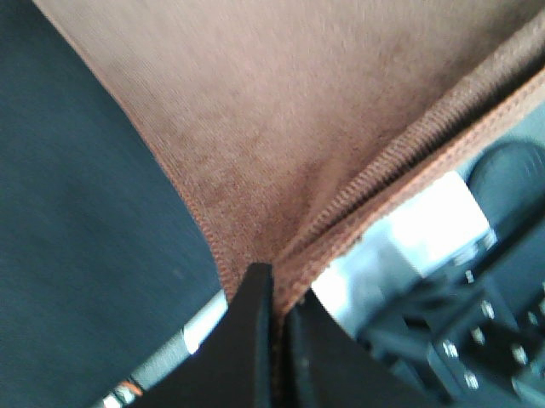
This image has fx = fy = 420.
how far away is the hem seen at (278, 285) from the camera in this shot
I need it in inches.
About 4 inches.
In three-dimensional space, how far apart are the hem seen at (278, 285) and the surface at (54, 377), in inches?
About 11 inches.
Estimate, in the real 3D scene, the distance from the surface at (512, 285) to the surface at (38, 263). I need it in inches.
About 17 inches.
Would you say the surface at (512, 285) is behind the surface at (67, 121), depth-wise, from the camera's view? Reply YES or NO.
YES.
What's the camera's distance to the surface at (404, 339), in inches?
About 16 inches.
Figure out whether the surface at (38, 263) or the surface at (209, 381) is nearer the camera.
The surface at (209, 381).
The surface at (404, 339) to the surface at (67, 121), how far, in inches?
About 13 inches.
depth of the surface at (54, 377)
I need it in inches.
About 12 inches.
